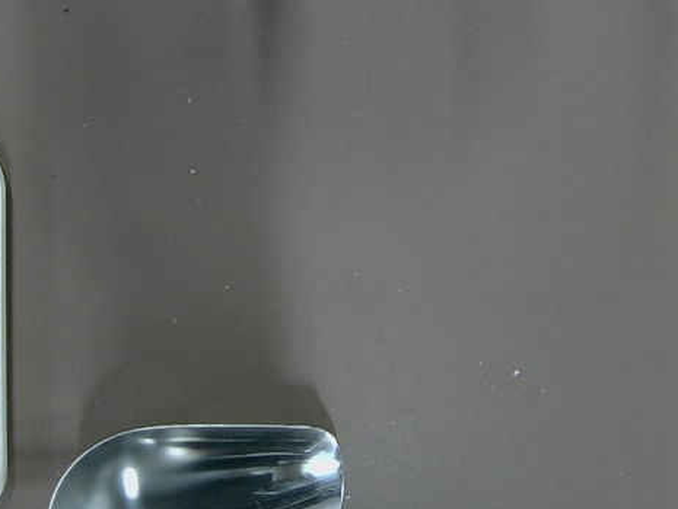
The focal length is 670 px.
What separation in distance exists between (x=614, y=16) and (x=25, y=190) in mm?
319

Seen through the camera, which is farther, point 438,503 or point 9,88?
point 438,503

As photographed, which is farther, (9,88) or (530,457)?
(530,457)

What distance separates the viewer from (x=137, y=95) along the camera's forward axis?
348mm

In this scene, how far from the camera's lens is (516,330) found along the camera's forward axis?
0.362m

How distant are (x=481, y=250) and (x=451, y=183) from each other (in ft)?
0.128

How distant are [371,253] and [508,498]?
154 mm

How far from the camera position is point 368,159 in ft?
1.149

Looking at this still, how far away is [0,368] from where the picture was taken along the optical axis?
36.3cm

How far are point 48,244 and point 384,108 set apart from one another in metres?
0.193

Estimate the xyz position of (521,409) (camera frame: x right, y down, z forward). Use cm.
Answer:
(9.8, 8.3, 36.8)

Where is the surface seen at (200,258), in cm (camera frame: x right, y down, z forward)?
(-7.4, 0.2, 36.0)

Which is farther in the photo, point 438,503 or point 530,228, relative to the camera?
point 438,503

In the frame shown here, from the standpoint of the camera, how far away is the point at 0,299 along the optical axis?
35.3 cm

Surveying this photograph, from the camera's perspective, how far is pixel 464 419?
0.370 m

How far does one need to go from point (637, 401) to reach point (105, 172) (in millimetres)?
308

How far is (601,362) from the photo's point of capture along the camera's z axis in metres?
0.363

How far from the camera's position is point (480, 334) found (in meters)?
0.363

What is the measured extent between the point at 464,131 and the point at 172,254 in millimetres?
167

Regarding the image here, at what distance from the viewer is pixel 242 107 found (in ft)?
1.140

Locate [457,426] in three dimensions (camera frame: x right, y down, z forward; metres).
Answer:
(0.064, 0.093, 0.370)
